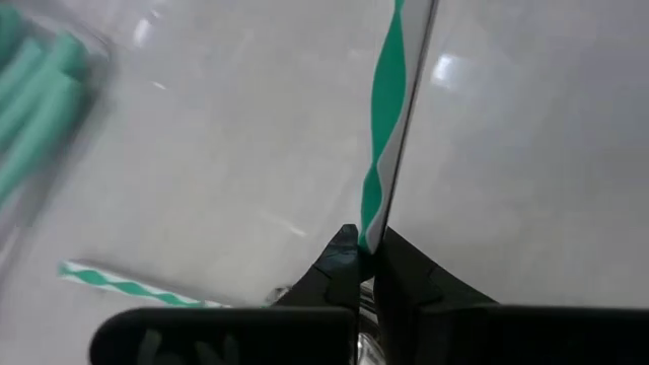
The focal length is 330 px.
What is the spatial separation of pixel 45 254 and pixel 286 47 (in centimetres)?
20.0

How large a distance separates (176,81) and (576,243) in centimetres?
23.0

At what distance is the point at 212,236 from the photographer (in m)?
0.18

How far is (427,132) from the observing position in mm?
162

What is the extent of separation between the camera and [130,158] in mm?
204

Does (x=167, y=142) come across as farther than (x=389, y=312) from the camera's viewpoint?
Yes

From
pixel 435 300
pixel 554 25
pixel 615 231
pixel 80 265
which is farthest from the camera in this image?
pixel 80 265

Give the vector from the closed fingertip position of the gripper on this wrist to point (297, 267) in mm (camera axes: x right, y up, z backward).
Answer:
(-25, -22, -55)

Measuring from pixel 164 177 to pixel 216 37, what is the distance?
0.09m

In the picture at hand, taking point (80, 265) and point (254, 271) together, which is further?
point (80, 265)

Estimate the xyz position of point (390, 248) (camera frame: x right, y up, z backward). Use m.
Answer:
(0.016, -0.016, -0.084)

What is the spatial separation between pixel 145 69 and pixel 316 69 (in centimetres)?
11.9

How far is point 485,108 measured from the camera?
6.19 inches

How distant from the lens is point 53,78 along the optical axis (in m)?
0.21

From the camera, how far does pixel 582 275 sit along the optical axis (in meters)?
0.14

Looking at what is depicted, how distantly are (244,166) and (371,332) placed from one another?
107mm

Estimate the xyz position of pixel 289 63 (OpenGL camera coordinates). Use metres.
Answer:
(-0.022, 0.071, -0.189)

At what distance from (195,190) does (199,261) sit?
4.0 cm

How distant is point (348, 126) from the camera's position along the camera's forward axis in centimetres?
17.3

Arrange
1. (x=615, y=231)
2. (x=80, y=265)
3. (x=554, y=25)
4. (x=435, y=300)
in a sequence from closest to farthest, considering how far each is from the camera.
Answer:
(x=435, y=300)
(x=615, y=231)
(x=554, y=25)
(x=80, y=265)

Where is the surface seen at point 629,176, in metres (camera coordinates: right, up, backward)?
(0.128, 0.004, -0.137)

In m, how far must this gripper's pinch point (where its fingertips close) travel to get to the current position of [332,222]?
0.06

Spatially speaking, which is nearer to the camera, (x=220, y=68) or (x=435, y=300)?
(x=435, y=300)

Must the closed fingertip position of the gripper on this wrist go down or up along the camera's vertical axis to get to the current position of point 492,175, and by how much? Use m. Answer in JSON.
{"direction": "up", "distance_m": 0.024}

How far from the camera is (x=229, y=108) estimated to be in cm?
19.3

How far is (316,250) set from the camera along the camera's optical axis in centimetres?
16.4

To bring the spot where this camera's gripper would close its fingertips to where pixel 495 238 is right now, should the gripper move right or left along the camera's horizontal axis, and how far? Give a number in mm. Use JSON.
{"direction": "right", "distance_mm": 65}
